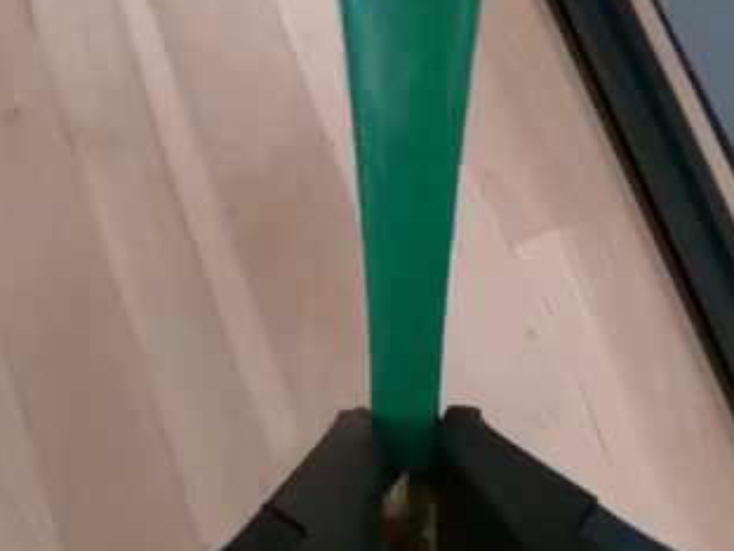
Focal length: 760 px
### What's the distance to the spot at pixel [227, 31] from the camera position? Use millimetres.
308 millimetres.

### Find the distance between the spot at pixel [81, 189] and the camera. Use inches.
11.6 inches.

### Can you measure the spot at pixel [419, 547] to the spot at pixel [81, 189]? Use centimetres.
23.3 centimetres.

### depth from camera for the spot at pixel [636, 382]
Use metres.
0.281 metres.

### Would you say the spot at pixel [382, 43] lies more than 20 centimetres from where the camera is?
Nope.

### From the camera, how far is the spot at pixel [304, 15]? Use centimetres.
31.0 centimetres.

